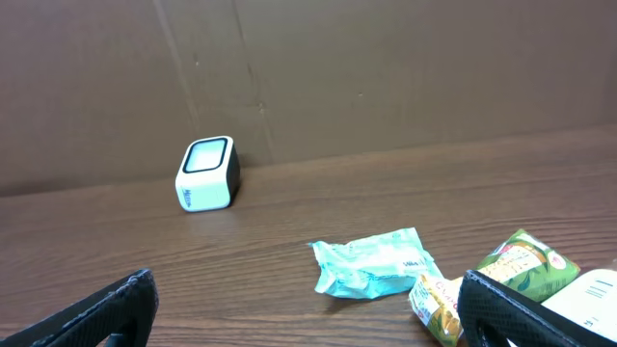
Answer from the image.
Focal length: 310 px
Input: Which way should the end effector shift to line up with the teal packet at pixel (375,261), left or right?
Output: Right.
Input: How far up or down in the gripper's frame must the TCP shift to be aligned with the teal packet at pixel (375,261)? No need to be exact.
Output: Down: 146 mm.
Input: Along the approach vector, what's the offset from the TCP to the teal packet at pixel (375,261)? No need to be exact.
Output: 182 mm.
